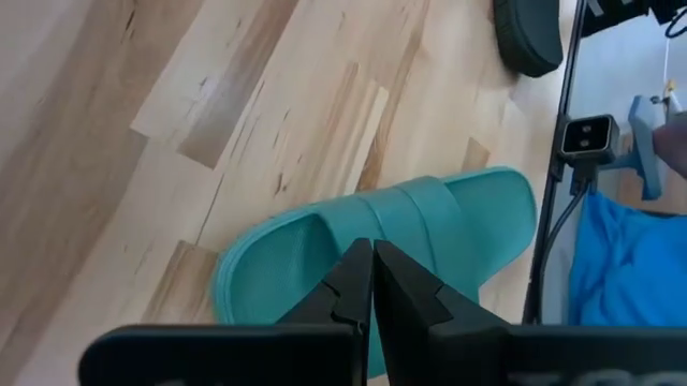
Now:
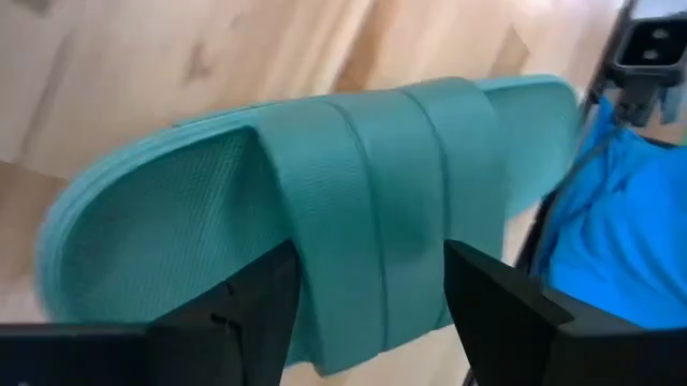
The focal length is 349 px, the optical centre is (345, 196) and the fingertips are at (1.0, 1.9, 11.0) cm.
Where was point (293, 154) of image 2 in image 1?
[340, 224]
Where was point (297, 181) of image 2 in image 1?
[344, 237]
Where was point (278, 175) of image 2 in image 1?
[333, 235]
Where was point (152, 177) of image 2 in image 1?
[269, 243]
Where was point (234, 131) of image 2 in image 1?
[306, 216]
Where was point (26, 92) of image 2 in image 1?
[202, 207]
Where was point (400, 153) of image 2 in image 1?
[401, 219]
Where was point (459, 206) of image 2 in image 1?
[443, 250]
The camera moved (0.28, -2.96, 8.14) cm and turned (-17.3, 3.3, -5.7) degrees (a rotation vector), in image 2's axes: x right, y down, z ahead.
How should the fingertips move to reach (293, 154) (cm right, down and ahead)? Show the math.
In image 1: (340, 224)
Lens distortion: small
Corrected for the turn = (340, 224) rotated by (17.3, -3.3, 5.7) degrees = (322, 116)
Parallax in y = 116 - 154 = -38 px
Pixels from centre = 116 - 196 = -80 px
Depth = (focal length * move down - pixels from centre * move ahead) / parallax = (349 * (-2.96) - (-80) * 8.14) / (-38) = (-1033.04 - (-651.2)) / (-38) = -381.84 / (-38) = 10.0 cm
Right of the camera = (x - centre x) * depth / focal length = (293 - 345) * 10.0 / 349 = -1.5 cm
Down from the camera = (y - centre y) * depth / focal length = (154 - 196) * 10.0 / 349 = -1.2 cm
From the fingertips = (right, down, depth) - fingertips = (-1.5, -1.2, 10.0) - (1.0, 1.9, 11.0) = (-2.5, -3.1, -1.0) cm
Between the fingers? no
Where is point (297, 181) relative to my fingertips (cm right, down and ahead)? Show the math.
In image 1: (344, 237)
Lens distortion: small
Corrected for the turn = (344, 237) rotated by (17.3, -3.3, 5.7) degrees = (325, 129)
Parallax in y = 129 - 181 = -52 px
Pixels from centre = 129 - 196 = -67 px
Depth = (focal length * move down - pixels from centre * move ahead) / parallax = (349 * (-2.96) - (-67) * 8.14) / (-52) = (-1033.04 - (-545.38)) / (-52) = -487.66 / (-52) = 9.4 cm
Right of the camera = (x - centre x) * depth / focal length = (297 - 345) * 9.4 / 349 = -1.3 cm
Down from the camera = (y - centre y) * depth / focal length = (181 - 196) * 9.4 / 349 = -0.4 cm
From the fingertips = (right, down, depth) - fingertips = (-1.3, -0.4, 9.4) - (1.0, 1.9, 11.0) = (-2.3, -2.3, -1.6) cm
Between the fingers? no
